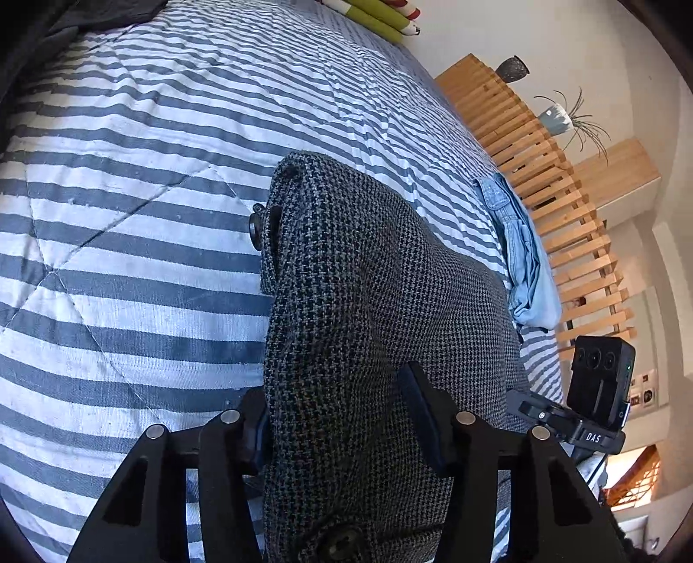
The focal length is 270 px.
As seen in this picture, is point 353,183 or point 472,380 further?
point 472,380

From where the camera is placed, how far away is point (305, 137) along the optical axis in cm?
18.4

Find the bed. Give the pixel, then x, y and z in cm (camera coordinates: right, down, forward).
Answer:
(143, 182), at (-10.9, -6.0, 9.8)

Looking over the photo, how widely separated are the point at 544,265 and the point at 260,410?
0.438m

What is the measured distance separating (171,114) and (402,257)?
0.576 ft

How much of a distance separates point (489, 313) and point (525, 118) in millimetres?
1078

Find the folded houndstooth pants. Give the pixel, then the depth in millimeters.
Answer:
(381, 312), 106 millimeters

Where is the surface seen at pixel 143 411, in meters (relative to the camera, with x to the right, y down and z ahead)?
(-0.084, 0.047, 0.075)

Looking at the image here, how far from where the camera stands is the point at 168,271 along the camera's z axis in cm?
10.0

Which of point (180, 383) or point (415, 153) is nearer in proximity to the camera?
point (180, 383)

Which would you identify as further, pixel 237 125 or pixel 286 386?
pixel 237 125

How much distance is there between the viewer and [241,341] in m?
0.114

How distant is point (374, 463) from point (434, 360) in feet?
0.191

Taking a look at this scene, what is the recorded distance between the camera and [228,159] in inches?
5.35

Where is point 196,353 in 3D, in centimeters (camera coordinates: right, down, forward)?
(-6.6, 2.5, 9.9)

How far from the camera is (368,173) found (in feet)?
0.717

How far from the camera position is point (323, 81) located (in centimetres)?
23.6

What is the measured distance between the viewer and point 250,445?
65mm

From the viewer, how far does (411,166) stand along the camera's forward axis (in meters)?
0.277
